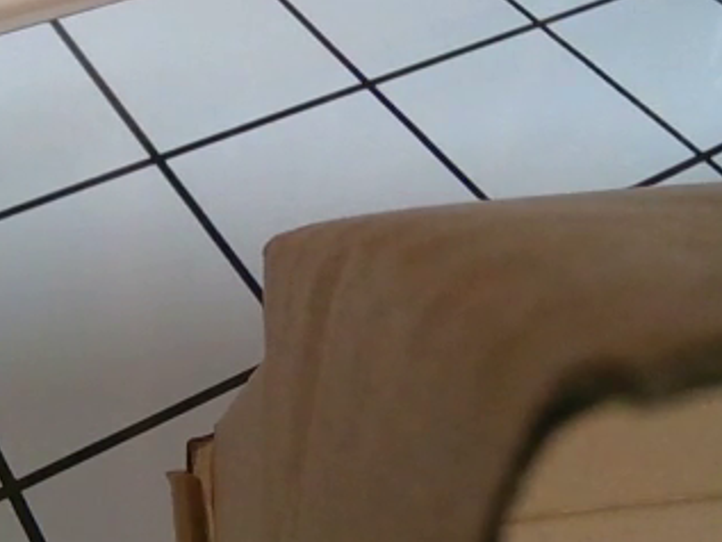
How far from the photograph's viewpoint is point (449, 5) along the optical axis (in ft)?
1.418

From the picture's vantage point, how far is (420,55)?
0.404 metres

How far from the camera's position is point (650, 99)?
0.409 metres

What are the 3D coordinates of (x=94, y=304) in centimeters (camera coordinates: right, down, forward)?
(-8.8, 1.1, 29.1)

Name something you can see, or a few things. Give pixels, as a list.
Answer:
- paper box [632, 288]

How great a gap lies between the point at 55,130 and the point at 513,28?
21.6cm

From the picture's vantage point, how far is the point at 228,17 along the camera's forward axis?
1.319ft

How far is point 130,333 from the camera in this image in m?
0.286

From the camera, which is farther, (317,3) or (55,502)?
(317,3)

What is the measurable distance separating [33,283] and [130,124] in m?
0.086

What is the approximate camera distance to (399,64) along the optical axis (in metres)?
0.398

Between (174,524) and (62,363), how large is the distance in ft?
0.214

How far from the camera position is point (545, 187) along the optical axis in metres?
0.362

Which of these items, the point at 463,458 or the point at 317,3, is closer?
the point at 463,458

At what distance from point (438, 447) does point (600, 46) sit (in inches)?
15.75

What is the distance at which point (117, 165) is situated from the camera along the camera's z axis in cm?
33.3

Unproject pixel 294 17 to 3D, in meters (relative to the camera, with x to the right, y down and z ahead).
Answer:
(-0.031, -0.115, 0.409)

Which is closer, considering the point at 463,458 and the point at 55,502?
the point at 463,458
